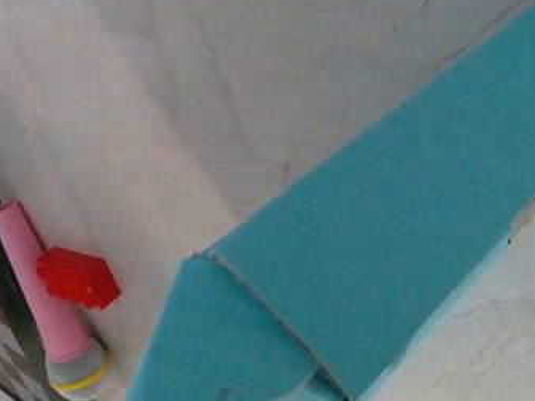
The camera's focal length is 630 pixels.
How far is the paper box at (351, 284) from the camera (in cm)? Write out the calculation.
Physical span ~ 3.0 cm
Edge pixels: (266, 207), (415, 341)
Span in pixels = sqrt((415 - 266)**2 + (341 - 207)**2) = 200 px
Depth = focal length * physical span / span in pixels = 630 * 3.0 / 200 = 9.4 cm
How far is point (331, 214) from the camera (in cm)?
10.2
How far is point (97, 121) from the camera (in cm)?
33.0
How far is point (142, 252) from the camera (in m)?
0.385
